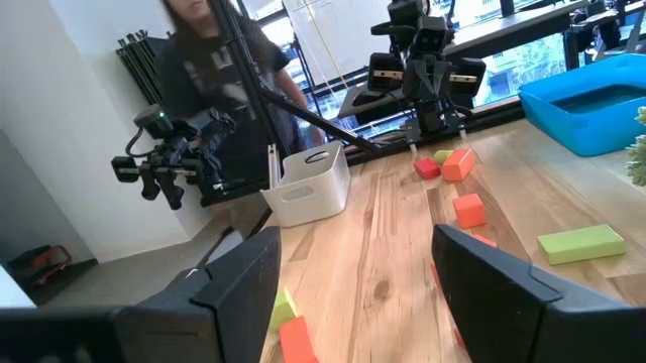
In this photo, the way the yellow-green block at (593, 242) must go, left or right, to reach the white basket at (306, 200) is left.
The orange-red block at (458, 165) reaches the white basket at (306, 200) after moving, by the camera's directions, 24.3 centimetres to the left, 5.6 centimetres down and 4.2 centimetres forward.
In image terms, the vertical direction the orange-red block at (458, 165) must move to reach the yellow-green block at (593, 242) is down.
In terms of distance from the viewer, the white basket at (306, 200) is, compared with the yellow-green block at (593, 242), farther.
